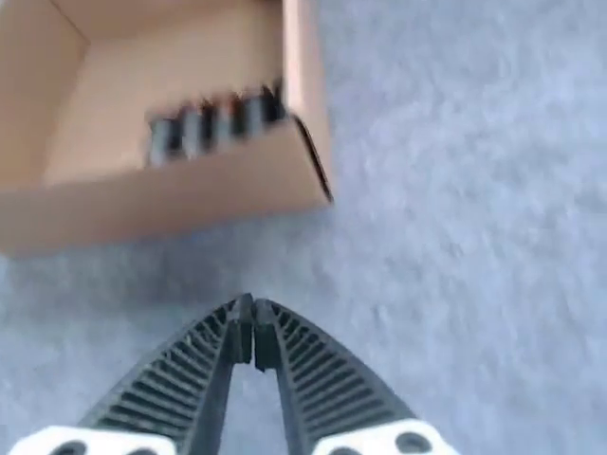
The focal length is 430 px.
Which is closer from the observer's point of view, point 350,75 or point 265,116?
point 265,116

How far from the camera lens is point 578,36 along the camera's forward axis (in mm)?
213

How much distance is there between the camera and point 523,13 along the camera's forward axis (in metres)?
0.231

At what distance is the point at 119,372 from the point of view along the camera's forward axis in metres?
0.196

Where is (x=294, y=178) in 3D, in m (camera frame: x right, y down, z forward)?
(-0.007, -0.021, 0.182)

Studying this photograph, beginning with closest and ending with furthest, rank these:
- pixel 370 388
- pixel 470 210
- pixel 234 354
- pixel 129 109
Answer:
pixel 370 388 → pixel 234 354 → pixel 470 210 → pixel 129 109

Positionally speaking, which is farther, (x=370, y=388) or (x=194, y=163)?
(x=194, y=163)

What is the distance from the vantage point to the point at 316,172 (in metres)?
0.180

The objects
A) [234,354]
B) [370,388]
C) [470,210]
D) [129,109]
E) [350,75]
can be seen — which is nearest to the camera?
[370,388]

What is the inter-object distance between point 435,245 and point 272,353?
3.79 inches

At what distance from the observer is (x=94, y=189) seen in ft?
0.568

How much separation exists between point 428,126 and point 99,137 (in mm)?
209

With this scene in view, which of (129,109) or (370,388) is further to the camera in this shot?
(129,109)

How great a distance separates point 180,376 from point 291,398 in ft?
0.081

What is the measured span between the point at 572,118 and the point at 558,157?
2.3 centimetres

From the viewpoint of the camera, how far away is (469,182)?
0.191 m

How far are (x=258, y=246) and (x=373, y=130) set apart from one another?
0.274ft

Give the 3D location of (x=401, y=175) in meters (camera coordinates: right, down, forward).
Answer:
(0.043, -0.025, 0.202)

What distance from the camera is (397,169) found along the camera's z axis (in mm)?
204

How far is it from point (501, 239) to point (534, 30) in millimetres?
123

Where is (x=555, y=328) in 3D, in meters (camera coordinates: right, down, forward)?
(0.089, 0.037, 0.156)

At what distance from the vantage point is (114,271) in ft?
0.737

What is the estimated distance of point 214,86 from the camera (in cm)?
27.5
